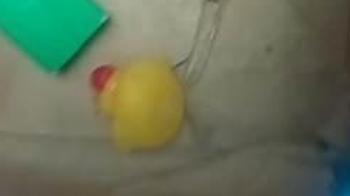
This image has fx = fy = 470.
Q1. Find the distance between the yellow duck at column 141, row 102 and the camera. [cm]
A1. Estimated at 15.9 cm.

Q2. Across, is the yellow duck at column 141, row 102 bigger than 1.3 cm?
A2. yes

